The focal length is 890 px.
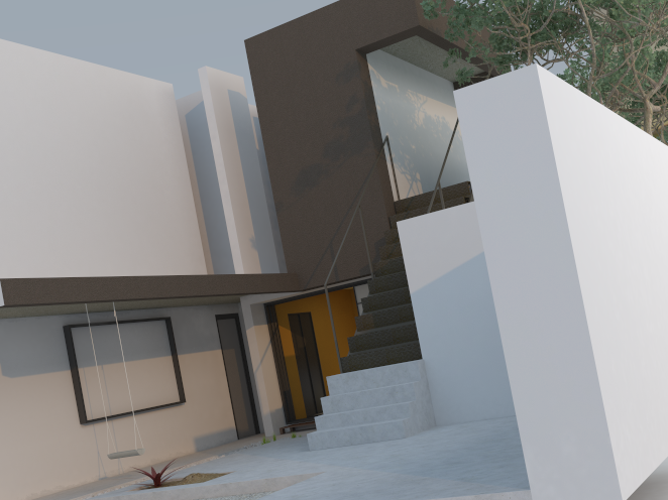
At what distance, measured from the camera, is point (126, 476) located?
11201 millimetres

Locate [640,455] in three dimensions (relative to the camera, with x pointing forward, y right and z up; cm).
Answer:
(500, 177, -118)

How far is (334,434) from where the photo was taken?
9.17m

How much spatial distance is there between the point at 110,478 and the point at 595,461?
323 inches

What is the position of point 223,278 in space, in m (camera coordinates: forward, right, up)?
(11.39, -1.40, -0.37)

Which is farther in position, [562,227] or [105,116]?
[105,116]

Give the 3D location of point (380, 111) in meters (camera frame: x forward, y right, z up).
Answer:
(12.70, 0.66, 1.94)

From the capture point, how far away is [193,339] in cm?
1363

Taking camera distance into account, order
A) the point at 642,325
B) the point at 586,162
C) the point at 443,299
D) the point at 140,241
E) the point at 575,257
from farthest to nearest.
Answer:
the point at 140,241, the point at 443,299, the point at 642,325, the point at 586,162, the point at 575,257

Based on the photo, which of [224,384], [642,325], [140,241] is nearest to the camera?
[642,325]

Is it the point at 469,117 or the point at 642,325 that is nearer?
the point at 469,117

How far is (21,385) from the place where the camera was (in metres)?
10.8

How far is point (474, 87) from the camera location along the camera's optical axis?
496 cm

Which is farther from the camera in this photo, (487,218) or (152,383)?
(152,383)

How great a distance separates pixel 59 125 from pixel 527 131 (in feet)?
29.4

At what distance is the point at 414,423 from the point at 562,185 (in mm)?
4755

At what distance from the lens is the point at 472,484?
17.3 feet

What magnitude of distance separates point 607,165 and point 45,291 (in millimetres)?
5659

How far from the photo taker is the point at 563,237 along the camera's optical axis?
4685 mm

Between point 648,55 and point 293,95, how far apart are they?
4886 mm

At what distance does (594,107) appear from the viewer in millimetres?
5795

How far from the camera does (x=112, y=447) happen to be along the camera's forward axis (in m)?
11.7

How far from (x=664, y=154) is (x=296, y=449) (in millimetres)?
4952
